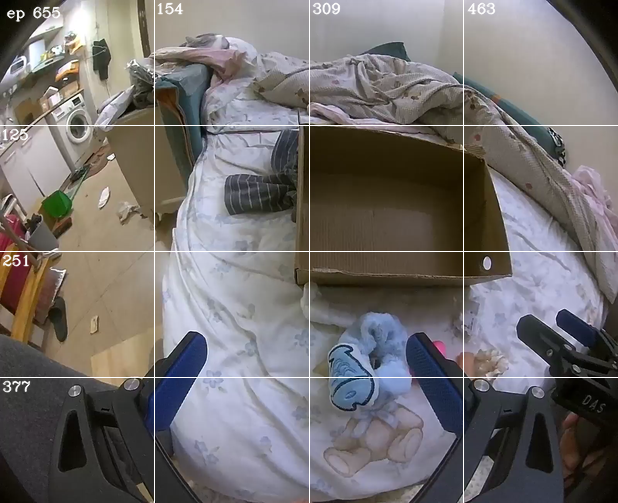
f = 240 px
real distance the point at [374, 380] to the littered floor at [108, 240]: 1.38 m
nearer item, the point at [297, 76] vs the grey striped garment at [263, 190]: the grey striped garment at [263, 190]
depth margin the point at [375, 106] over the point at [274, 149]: 0.21 m
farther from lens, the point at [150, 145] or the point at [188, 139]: the point at [150, 145]
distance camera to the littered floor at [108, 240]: 0.95 m
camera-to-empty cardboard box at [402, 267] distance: 0.32 m
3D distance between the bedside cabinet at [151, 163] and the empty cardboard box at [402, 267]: 0.90 m
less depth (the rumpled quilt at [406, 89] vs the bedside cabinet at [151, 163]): the rumpled quilt
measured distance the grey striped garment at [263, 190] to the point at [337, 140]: 0.15 m
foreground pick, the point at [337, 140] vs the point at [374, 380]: the point at [374, 380]
